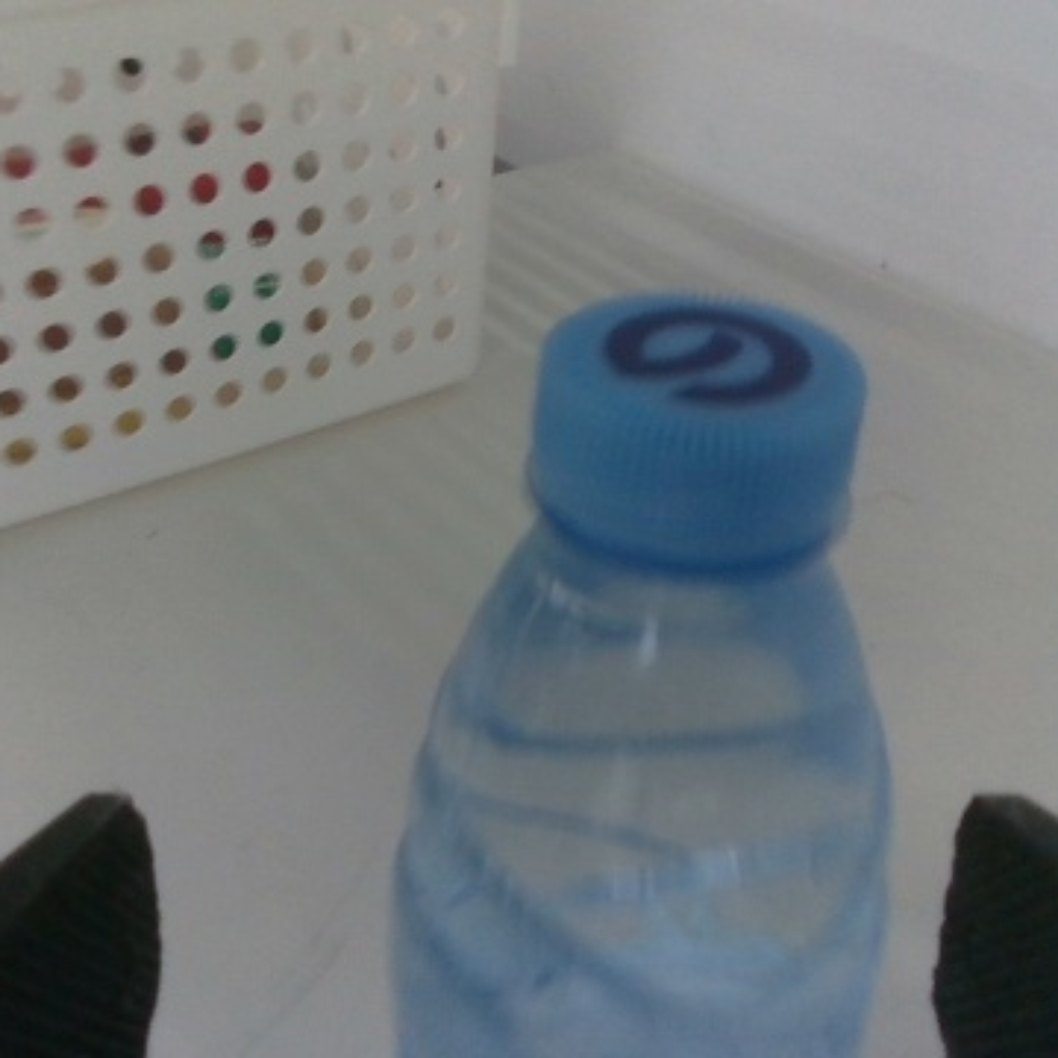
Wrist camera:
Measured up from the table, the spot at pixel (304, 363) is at 2.6 cm.
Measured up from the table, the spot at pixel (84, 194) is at 9.6 cm.
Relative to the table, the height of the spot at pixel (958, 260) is 1.8 cm.
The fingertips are 12.3 cm off the table.
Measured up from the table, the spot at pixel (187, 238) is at 7.7 cm.
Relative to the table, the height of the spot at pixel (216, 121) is 10.8 cm.
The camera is 21.5 cm above the table.
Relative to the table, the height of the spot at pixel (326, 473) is 0.0 cm.
